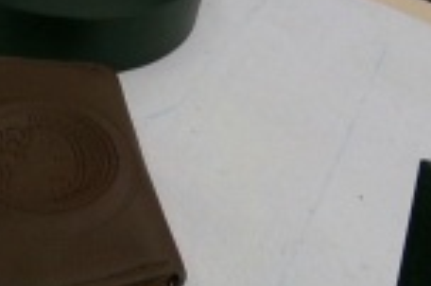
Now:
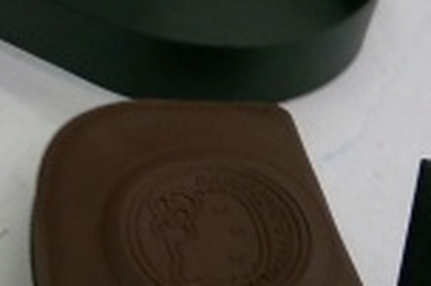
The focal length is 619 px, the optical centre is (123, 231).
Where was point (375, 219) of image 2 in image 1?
[187, 165]
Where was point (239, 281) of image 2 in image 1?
[56, 194]
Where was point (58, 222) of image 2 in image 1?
out of view
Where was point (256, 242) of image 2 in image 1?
[74, 165]
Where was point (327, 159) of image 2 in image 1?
[152, 118]
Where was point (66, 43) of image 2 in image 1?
out of view
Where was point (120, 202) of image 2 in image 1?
out of view
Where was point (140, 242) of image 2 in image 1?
out of view
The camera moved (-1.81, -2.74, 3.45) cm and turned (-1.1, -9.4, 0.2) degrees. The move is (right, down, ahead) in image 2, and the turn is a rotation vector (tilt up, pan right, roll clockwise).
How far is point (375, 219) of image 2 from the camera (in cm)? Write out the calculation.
Match in image 1: (187, 165)
Lens distortion: small
With the camera's turn undone = (187, 165) rotated by (1.1, 9.4, -0.2) degrees = (292, 150)
Disparity in x = 292 - 375 = -83 px
Pixels from centre = 292 - 123 = 169 px
Depth = (focal length * move right - pixels from centre * move ahead) / disparity = (619 * (-1.81) - 169 * 3.45) / (-83) = (-1120.39 - 583.05) / (-83) = -1703.44 / (-83) = 20.5 cm
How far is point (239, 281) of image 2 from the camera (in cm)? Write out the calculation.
Match in image 1: (56, 194)
Lens distortion: small
With the camera's turn undone = (56, 194) rotated by (1.1, 9.4, -0.2) degrees = (158, 182)
Disparity in y = 182 - 281 = -99 px
Pixels from centre = 182 - 231 = -49 px
Depth = (focal length * move down - pixels from centre * move ahead) / disparity = (619 * (-2.74) - (-49) * 3.45) / (-99) = (-1696.06 - (-169.05)) / (-99) = -1527.01 / (-99) = 15.4 cm
